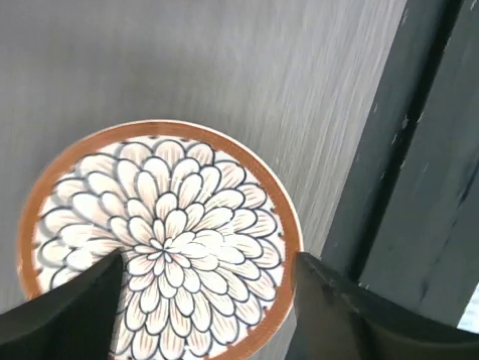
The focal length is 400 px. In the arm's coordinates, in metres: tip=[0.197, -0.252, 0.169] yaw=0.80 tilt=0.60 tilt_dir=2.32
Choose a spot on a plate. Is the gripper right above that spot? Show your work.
Plate: pixel (198, 214)
Spot straight below the gripper: (207, 178)
Gap right in the picture ≈ -0.007 m
Gap up in the picture ≈ -0.029 m
Picture right, in the arm's axes = (cos(yaw), sin(yaw)) = (cos(0.80), sin(0.80)) = (0.697, 0.717)
Picture up, in the arm's axes = (-sin(yaw), cos(yaw)) = (-0.717, 0.697)
Move = gap right × picture right + gap up × picture up = -0.007 × (0.697, 0.717) + (-0.029) × (-0.717, 0.697) = (0.016, -0.025) m
New position = tip + move = (0.197, -0.252) + (0.016, -0.025) = (0.213, -0.277) m
Distance to move = √(0.016² + (-0.025)²) = 0.030 m
Lined up (within 0.02 m)? 0.030 ≥ 0.02, so no
